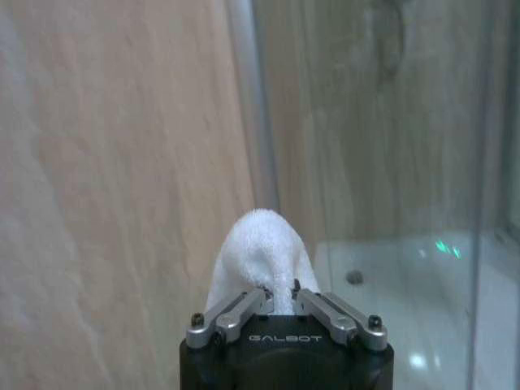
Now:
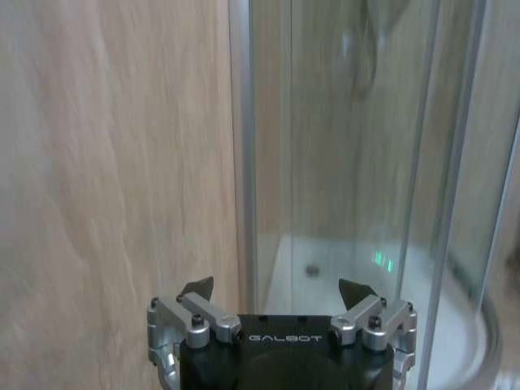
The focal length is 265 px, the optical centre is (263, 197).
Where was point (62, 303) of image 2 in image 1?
out of view
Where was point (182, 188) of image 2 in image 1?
[177, 211]
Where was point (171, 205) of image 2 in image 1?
[162, 236]
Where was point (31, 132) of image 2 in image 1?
out of view
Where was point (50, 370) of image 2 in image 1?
out of view
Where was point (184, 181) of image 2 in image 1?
[180, 201]
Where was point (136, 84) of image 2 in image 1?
[79, 75]
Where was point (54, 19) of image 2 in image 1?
out of view
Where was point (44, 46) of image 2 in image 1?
out of view
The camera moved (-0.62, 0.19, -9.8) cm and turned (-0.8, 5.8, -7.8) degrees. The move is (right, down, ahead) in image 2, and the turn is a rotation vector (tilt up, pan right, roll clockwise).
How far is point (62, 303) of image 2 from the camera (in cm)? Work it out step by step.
Match in image 1: out of view, so can't triangulate
Estimated depth ≈ 19.5 cm
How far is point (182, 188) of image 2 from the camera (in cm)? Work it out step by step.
Match in image 1: (177, 211)
Lens distortion: small
With the camera's turn undone = (177, 211) rotated by (0.8, -5.8, 7.8) degrees = (145, 194)
Shift in x = 145 - 182 = -37 px
Pixels from centre = 145 - 263 = -118 px
Depth = (focal length · move right - pixels from centre · move ahead) / shift = (265 · (-0.62) - (-118) · (-9.8)) / (-37) = (-164.3 - 1156.4) / (-37) = -1320.7 / (-37) = 35.7 cm
